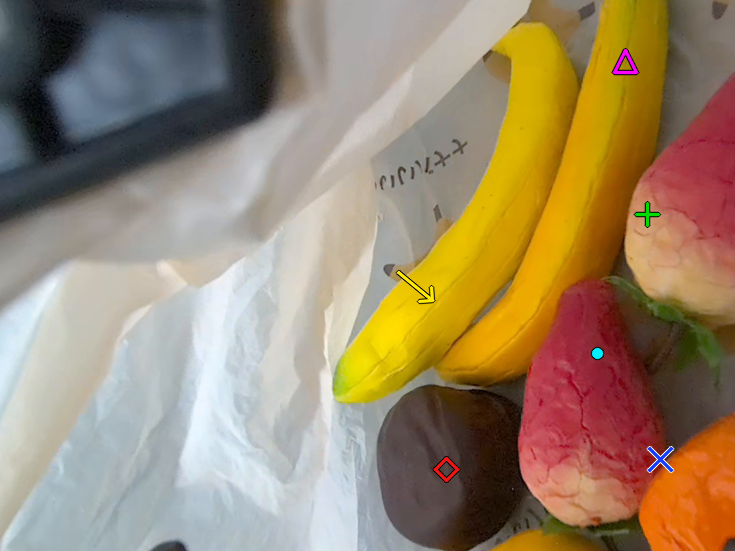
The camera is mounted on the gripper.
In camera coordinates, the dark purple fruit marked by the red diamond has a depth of 7.6 inches.
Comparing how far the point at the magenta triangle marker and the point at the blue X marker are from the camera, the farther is the point at the magenta triangle marker.
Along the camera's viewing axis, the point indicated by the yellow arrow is 8.6 inches out.
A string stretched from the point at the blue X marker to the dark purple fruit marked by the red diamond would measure 3.0 inches.
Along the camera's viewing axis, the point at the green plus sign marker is 5.6 inches out.
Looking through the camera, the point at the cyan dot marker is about 6.0 inches away.
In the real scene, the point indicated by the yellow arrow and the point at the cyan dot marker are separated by 3.1 inches, point to point.
